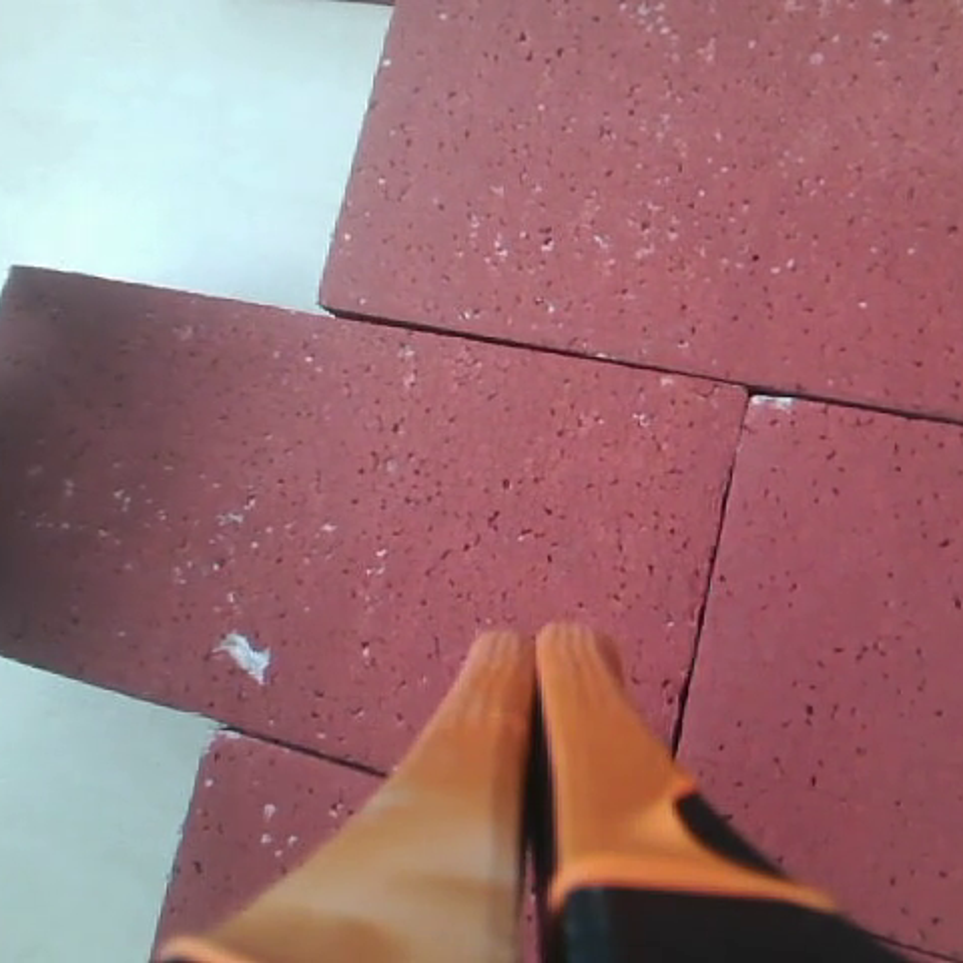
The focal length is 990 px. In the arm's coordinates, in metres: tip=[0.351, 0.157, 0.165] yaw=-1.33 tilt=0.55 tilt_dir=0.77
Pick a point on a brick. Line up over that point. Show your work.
Brick: at (937, 713)
Where the gripper would land: (691, 626)
Gap right in the picture ≈ 0.058 m
Gap up in the picture ≈ -0.017 m
Picture right, in the arm's axes = (cos(yaw), sin(yaw)) = (cos(-1.33), sin(-1.33)) = (0.238, -0.971)
Picture up, in the arm's axes = (-sin(yaw), cos(yaw)) = (0.971, 0.238)
Move = gap right × picture right + gap up × picture up = 0.058 × (0.238, -0.971) + (-0.017) × (0.971, 0.238) = (-0.003, -0.060) m
Target = tip + move = (0.351, 0.157) + (-0.003, -0.060) = (0.348, 0.097) m
Length of the move = √((-0.003)² + (-0.060)²) = 0.060 m
Lined up before the move (within 0.02 m)? 0.060 ≥ 0.02, so no
